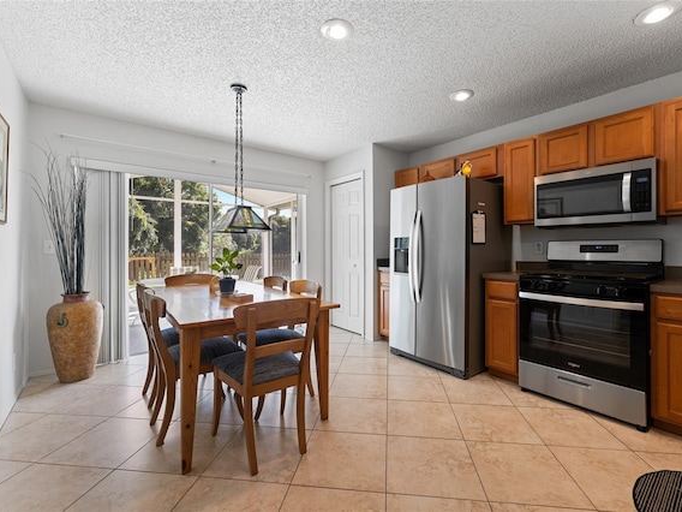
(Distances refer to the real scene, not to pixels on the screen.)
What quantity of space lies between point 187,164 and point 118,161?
65cm

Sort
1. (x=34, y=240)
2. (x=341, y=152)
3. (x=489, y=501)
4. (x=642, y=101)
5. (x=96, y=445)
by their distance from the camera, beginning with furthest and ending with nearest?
(x=341, y=152) → (x=34, y=240) → (x=642, y=101) → (x=96, y=445) → (x=489, y=501)

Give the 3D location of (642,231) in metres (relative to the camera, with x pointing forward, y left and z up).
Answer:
(2.46, -2.34, 0.19)

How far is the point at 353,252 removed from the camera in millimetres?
4466

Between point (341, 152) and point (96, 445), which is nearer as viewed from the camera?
point (96, 445)

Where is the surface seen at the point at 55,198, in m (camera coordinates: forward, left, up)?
(3.14, 2.56, 0.51)

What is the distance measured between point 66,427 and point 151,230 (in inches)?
93.5

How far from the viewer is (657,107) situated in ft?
7.07

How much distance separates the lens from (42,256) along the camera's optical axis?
3127mm

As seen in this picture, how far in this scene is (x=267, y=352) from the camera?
1780 mm

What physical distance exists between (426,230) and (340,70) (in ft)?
5.23

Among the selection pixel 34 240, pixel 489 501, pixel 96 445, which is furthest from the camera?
pixel 34 240

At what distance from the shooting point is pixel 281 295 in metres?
2.65

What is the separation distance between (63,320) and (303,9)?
2.97 metres

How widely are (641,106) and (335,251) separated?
11.6 ft

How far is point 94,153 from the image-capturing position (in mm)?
3322

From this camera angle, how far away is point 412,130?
142 inches

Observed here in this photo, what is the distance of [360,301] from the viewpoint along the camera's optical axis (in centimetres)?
433

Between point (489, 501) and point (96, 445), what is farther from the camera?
point (96, 445)

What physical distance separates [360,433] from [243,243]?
10.6 ft

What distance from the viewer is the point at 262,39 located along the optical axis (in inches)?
81.8

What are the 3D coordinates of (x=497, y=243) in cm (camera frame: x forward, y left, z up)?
(315, -152, 12)

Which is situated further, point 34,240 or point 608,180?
point 34,240
